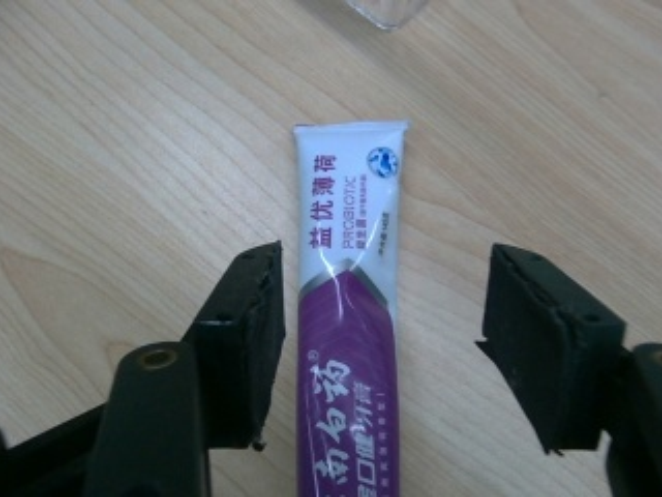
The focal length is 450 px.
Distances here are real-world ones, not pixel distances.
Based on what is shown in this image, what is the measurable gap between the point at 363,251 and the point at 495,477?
9.2cm

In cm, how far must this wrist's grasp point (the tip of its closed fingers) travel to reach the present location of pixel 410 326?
6.3

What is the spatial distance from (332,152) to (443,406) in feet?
0.335

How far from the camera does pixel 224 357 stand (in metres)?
0.071

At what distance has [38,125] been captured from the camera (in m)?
0.188

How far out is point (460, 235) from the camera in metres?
0.178

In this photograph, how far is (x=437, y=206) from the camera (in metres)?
0.181

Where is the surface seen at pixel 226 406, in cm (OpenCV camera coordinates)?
(-1.7, 2.6, 7.3)

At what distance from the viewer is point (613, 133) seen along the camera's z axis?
19.2 cm

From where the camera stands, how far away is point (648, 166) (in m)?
0.188

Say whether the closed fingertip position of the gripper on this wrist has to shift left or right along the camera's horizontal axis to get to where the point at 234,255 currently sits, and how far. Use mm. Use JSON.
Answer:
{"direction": "left", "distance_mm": 50}

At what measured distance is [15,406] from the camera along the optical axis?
159 millimetres

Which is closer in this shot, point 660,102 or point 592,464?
point 592,464

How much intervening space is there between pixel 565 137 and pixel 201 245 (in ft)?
0.524

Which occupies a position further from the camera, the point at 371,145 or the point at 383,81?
the point at 383,81

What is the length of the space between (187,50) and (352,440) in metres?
0.173

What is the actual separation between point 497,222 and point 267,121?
10.4 cm

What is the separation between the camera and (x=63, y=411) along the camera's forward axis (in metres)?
0.159

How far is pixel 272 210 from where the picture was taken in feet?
0.590

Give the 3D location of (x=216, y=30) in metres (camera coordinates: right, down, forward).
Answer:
(-0.051, -0.098, 0.202)

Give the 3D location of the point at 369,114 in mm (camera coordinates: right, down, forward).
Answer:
(17, -57, 192)

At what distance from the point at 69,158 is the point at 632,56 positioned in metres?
0.252

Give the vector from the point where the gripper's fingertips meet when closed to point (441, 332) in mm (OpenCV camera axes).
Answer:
(29, 25, 56)

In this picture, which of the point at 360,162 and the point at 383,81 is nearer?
the point at 360,162

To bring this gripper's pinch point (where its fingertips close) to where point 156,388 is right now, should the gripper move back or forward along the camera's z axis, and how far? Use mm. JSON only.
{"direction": "back", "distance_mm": 50}
